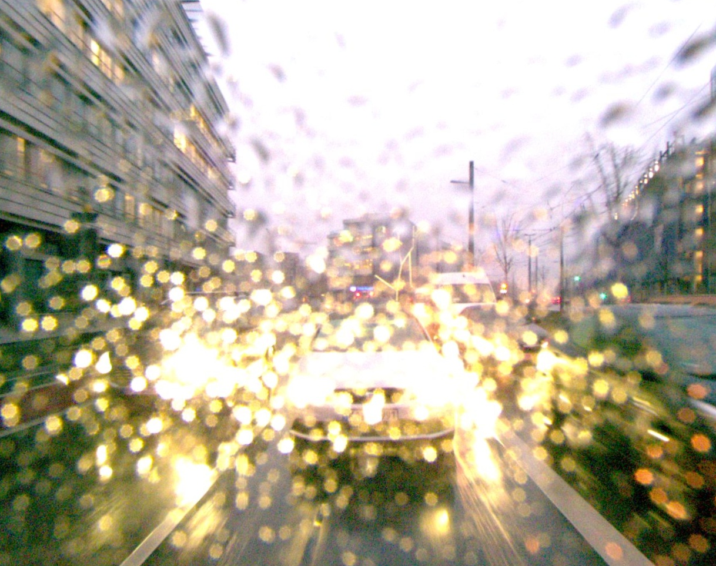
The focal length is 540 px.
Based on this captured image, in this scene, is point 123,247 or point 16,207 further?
point 123,247

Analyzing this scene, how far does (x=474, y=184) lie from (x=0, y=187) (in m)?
23.6

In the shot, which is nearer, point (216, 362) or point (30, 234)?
point (216, 362)

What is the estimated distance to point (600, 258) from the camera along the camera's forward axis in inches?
1814

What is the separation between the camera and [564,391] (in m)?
5.67

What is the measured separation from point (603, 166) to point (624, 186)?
67 centimetres

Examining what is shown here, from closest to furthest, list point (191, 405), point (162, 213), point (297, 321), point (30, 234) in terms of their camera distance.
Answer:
1. point (191, 405)
2. point (30, 234)
3. point (162, 213)
4. point (297, 321)

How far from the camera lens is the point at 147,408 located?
6.80 metres

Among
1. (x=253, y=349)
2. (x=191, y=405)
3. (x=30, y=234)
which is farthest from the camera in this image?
(x=30, y=234)

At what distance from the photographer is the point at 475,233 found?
1250 inches

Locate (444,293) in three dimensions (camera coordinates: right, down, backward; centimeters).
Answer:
(314, 42, -1934)

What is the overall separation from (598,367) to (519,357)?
5.47 metres

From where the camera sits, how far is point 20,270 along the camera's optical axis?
744 inches

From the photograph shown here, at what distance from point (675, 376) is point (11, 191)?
1969 cm

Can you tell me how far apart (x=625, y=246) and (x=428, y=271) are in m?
58.0

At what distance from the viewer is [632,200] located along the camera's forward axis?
1258 centimetres

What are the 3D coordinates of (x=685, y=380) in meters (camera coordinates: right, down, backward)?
(3.08, 0.93, -5.03)

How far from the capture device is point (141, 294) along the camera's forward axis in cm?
3077

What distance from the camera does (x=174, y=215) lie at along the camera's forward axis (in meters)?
35.9

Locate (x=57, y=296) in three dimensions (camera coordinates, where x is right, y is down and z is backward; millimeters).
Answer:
(-13014, 619, -22997)

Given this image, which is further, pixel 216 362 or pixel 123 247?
pixel 123 247

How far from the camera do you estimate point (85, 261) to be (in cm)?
1868

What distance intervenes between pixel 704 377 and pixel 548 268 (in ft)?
217
